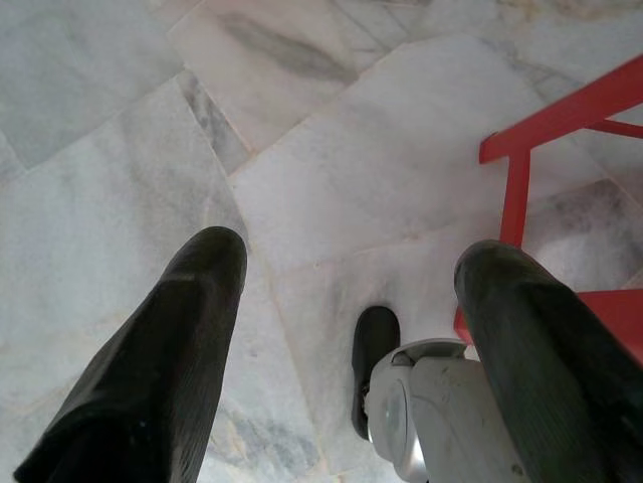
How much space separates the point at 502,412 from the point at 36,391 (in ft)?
2.570

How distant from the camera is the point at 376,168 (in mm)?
682

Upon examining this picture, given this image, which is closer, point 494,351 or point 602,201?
point 494,351

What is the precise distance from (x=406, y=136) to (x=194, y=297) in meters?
0.665

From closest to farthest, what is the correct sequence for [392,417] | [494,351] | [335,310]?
[494,351]
[392,417]
[335,310]

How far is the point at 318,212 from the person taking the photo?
67.1cm

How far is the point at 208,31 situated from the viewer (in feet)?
2.344

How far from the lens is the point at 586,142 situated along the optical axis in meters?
0.680

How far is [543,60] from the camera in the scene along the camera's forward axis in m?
0.705

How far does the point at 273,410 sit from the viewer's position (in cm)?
63.4

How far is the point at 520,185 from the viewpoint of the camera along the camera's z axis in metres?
0.542

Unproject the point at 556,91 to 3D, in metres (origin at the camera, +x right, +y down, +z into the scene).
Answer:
(0.401, -0.253, 0.696)

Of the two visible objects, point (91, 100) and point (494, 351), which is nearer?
point (494, 351)

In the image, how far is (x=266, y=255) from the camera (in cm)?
66.2

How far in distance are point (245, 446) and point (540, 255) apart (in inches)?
22.01

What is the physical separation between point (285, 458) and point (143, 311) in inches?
25.60

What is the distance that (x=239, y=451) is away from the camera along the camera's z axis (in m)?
0.629

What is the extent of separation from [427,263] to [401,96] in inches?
11.36

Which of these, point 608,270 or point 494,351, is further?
point 608,270

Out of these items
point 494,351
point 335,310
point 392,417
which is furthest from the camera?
point 335,310

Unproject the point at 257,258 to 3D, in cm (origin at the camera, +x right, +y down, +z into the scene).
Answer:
(-10.7, 3.2, 66.2)

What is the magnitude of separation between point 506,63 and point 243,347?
0.656 metres

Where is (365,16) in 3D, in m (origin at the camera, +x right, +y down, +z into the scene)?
(0.074, -0.391, 0.715)
